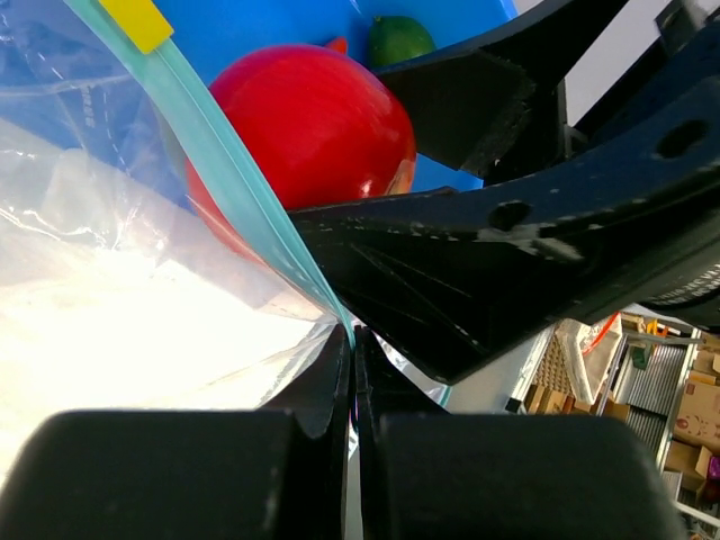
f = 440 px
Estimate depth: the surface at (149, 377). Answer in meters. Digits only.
0.321
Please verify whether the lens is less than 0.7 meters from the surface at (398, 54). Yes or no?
Yes.
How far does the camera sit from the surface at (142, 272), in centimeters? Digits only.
30.3
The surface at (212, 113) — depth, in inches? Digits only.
4.6
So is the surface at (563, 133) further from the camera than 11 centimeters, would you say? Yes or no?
Yes.
